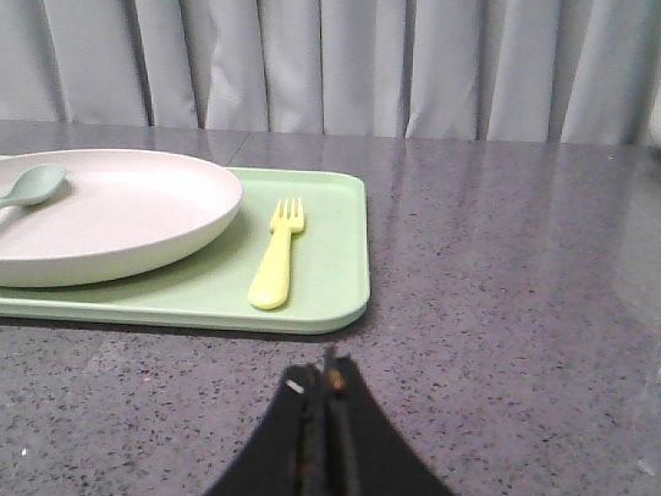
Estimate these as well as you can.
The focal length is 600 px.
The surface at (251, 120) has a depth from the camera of 29 inches.
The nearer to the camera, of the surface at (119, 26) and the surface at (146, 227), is the surface at (146, 227).
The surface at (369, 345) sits 12 inches from the camera.
